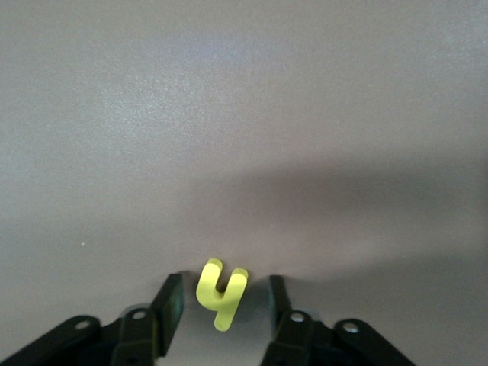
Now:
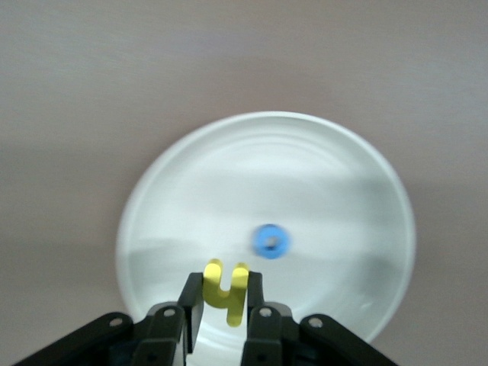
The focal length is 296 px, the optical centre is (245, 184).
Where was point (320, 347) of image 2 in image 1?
on the gripper
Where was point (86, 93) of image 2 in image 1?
[441, 20]
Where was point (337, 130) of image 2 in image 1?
out of view
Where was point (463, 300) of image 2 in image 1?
out of view
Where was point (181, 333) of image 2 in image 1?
on the gripper
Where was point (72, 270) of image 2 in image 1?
[453, 289]
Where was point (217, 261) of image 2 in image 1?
moved
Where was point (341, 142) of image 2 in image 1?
out of view
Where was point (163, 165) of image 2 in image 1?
out of view
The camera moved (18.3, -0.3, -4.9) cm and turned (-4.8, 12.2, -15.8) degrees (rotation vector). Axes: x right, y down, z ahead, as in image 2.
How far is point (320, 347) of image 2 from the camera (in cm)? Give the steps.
In image 1: it moves with the camera, so can't triangulate
Depth by eye: about 10.0 cm
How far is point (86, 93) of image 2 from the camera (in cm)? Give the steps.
In image 1: (441, 20)
Lens distortion: small
With the camera's turn undone = (441, 20) rotated by (4.8, -12.2, 15.8) degrees = (402, 57)
Parallax in x = 402 - 86 = 316 px
Pixels from centre = 402 - 245 = 157 px
Depth = (focal length * move right - pixels from centre * move ahead) / parallax = (296 * 18.3 - 157 * (-4.9)) / 316 = (5416.8 - (-769.3)) / 316 = 6186.1 / 316 = 19.6 cm
